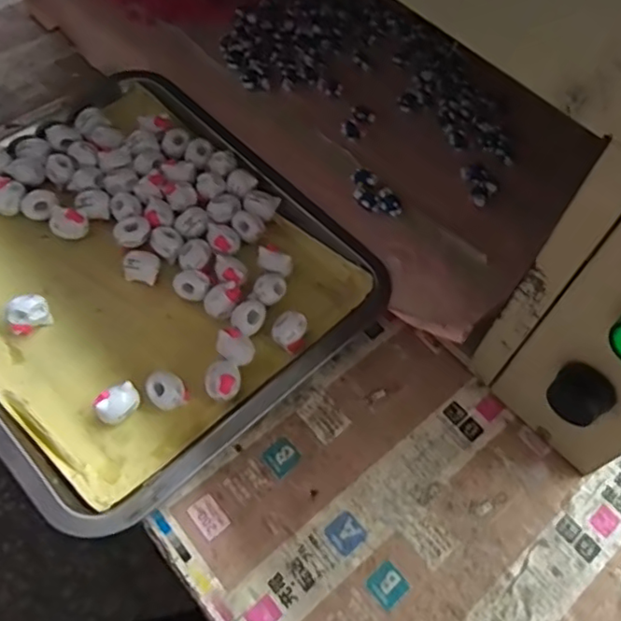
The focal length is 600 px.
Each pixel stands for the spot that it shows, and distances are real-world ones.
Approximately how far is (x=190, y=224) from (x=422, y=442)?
22.5cm

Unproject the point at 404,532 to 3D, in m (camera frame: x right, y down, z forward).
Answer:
(0.056, 0.131, 0.355)

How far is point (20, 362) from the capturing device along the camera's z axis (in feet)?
1.320

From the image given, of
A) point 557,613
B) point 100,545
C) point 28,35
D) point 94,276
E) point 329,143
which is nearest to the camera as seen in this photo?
point 557,613

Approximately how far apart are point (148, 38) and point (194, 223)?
0.242 meters

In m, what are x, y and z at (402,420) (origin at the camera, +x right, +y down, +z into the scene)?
(0.060, 0.072, 0.390)

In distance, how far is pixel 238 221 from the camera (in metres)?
0.444

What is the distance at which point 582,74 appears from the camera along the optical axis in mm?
224

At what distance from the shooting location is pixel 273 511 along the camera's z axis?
0.359 meters

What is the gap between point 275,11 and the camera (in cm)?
56.4

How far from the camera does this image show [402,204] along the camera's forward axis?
460 mm

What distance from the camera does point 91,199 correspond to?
0.455m

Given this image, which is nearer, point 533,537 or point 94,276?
point 533,537

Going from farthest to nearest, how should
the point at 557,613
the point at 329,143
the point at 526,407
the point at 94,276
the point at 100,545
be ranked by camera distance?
the point at 100,545, the point at 329,143, the point at 94,276, the point at 526,407, the point at 557,613

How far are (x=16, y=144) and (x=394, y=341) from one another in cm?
33.8

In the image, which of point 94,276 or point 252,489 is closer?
point 252,489

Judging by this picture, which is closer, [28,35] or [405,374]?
[405,374]

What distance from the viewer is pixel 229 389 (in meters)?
0.377

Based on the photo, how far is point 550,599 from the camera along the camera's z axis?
342 mm

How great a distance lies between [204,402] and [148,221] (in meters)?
0.144

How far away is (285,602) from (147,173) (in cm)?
31.9

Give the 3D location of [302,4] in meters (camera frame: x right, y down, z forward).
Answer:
(-0.007, -0.286, 0.562)

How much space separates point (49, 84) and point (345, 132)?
26.9 centimetres
